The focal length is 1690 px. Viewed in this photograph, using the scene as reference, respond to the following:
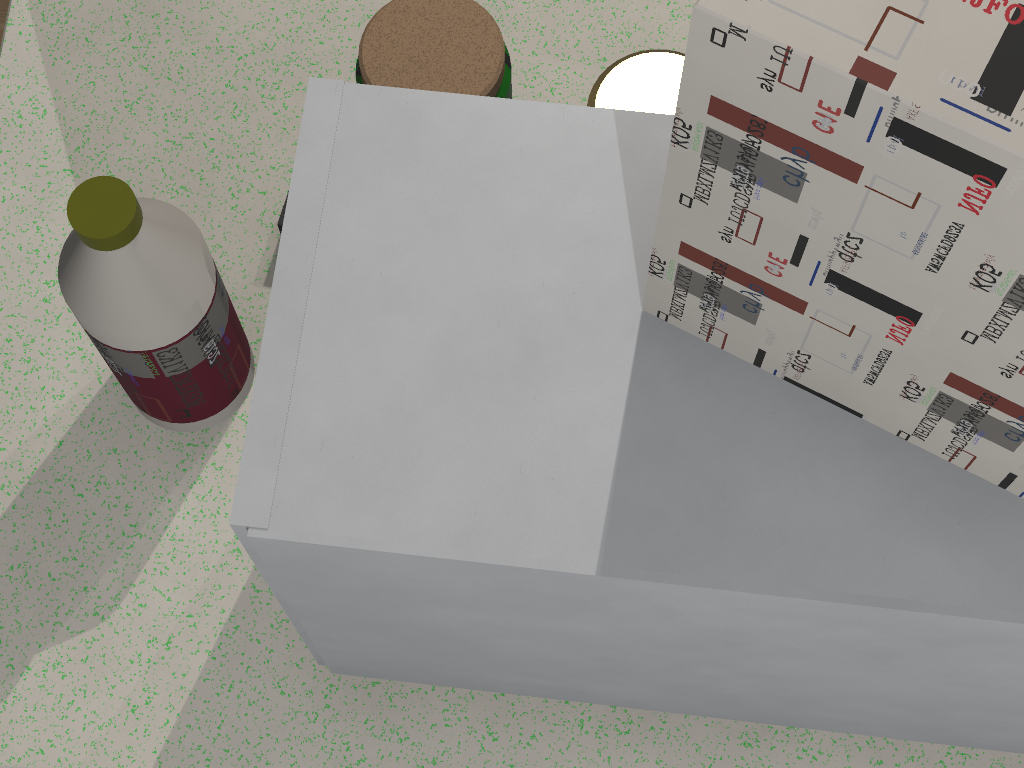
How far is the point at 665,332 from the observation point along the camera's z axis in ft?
2.060

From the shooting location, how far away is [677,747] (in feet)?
2.786

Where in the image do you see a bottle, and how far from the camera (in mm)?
[154, 306], 766 mm

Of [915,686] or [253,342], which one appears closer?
[915,686]

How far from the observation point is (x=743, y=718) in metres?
0.846

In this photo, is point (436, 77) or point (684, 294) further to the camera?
point (436, 77)

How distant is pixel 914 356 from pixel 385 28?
1.337ft

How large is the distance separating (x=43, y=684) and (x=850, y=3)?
59.4cm

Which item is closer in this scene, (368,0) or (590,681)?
(590,681)

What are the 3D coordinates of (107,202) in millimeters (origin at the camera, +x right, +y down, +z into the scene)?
(-174, -78, 728)

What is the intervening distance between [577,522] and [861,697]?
221 mm

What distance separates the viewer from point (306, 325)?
630 mm

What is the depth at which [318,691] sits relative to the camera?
2.822 feet

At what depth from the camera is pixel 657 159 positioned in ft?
2.140

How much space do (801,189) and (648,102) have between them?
368 millimetres

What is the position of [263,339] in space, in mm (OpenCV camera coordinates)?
(-92, -17, 628)

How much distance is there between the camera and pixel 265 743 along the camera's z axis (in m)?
0.852

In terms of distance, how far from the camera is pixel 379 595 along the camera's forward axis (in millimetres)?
671
